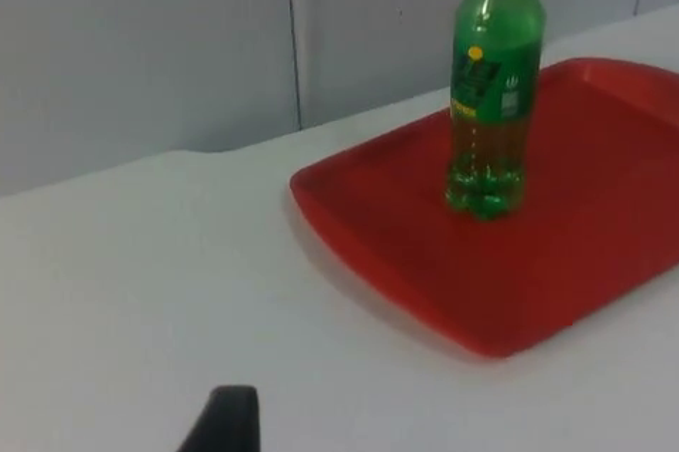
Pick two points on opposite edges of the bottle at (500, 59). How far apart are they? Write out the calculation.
Actual size ~ 5.9 cm
Edge pixels: (453, 54), (539, 64)
Size in pixels = sqrt((539 - 453)**2 + (64 - 54)**2) = 87 px
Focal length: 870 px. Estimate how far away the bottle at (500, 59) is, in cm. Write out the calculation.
Distance from the camera = focal length * actual size / size in pixels = 870 * 5.9 / 87 = 59.0 cm
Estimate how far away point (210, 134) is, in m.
0.816
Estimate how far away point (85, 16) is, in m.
0.703
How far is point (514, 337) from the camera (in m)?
0.581
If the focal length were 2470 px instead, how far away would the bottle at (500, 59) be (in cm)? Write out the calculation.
Distance from the camera = focal length * actual size / size in pixels = 2470 * 5.9 / 87 = 167.5 cm
